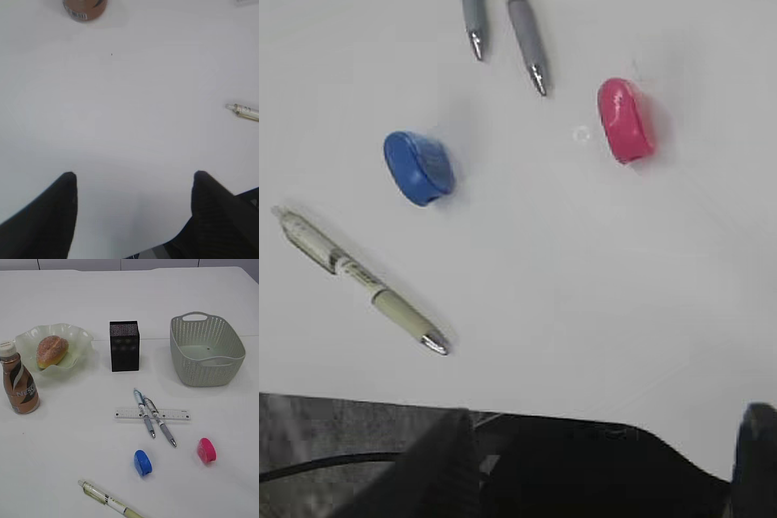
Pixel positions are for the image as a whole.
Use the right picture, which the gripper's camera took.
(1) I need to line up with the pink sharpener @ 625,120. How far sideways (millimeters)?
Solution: Just about 16mm to the right.
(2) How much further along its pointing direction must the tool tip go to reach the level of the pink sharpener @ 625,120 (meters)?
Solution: 0.213m along the approach axis.
